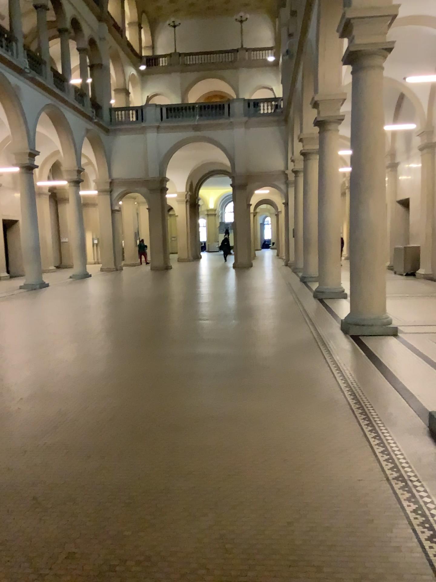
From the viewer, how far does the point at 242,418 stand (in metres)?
4.08

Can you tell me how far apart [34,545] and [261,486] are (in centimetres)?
132

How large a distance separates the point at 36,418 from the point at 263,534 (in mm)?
2445

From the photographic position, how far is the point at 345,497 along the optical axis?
2.81 meters

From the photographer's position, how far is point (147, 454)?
3449 millimetres

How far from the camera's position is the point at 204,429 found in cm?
386

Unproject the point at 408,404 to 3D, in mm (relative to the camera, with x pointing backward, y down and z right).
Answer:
(-4152, 1035, 1654)

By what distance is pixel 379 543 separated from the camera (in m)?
2.40

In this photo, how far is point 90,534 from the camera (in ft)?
8.30

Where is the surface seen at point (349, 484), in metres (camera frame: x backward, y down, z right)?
(-2.96, 1.23, 0.82)

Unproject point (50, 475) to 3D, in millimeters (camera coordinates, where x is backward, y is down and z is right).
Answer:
(-3197, 1264, -1110)

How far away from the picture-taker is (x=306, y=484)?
2980 mm

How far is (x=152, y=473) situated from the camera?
10.5 feet

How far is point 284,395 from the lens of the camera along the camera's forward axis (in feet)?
15.0
